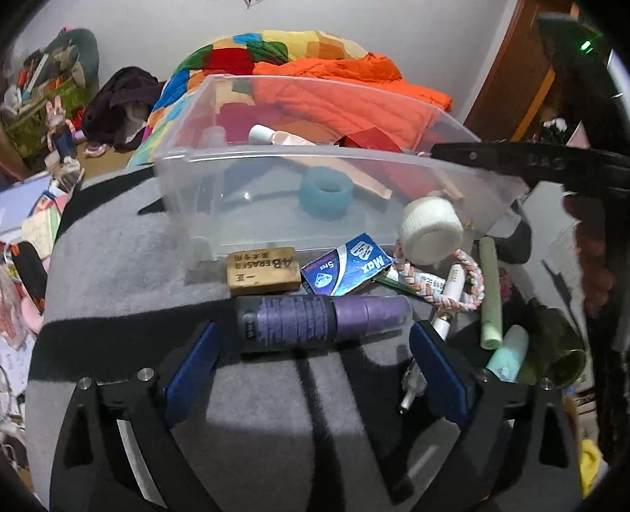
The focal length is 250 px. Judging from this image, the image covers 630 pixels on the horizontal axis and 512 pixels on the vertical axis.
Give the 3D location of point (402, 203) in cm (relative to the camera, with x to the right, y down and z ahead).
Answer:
(5.2, -3.1, 13.9)

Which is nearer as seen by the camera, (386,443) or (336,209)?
(386,443)

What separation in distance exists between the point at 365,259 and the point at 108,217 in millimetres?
195

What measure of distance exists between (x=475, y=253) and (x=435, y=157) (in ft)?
0.31

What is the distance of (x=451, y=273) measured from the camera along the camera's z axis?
0.440 ft

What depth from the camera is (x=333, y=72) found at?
464 mm

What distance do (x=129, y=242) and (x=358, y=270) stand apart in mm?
151

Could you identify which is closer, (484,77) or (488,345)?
(488,345)

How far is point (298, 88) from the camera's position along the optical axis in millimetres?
200

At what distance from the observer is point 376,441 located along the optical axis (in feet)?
0.30

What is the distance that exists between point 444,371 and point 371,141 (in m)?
0.21

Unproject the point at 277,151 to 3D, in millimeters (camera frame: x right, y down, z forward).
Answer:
(-15, -43, 94)

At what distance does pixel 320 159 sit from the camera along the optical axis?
0.10 m

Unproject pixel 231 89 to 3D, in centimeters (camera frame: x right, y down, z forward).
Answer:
(-7.8, -15.6, 18.5)

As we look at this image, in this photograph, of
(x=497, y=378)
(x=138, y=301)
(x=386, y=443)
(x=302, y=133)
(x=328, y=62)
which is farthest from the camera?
(x=328, y=62)

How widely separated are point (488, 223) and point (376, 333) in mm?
155

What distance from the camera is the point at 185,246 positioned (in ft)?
0.42

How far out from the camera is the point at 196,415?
0.284ft

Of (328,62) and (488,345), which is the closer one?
(488,345)

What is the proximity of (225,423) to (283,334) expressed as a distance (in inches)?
2.03

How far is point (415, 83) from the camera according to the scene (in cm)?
156.4

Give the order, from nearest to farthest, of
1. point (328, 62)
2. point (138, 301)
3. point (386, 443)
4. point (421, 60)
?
point (386, 443) < point (138, 301) < point (328, 62) < point (421, 60)

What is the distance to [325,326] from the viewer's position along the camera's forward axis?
10.8 centimetres
